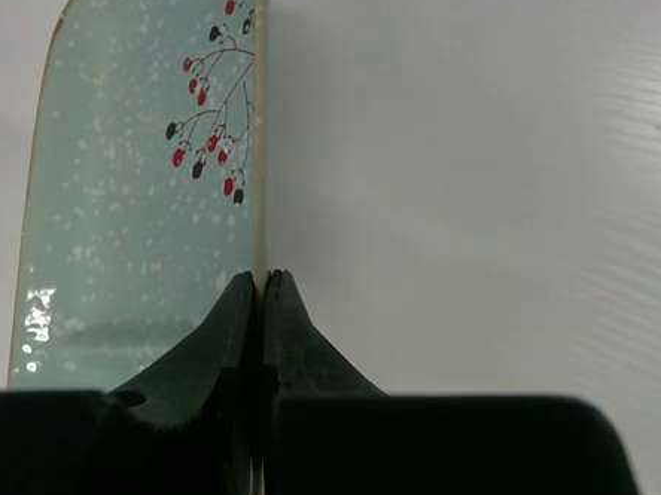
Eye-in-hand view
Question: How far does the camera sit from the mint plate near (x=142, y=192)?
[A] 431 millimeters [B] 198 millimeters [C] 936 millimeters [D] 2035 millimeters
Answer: B

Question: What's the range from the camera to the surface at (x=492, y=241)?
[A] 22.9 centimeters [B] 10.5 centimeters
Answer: A

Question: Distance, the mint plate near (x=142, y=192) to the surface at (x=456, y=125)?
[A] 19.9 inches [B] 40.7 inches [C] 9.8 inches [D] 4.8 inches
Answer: D

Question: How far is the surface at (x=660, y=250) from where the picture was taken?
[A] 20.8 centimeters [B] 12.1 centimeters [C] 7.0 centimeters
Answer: A

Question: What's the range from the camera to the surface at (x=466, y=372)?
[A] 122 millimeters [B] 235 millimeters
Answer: B

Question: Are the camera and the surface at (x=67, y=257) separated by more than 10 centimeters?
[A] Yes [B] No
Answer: A

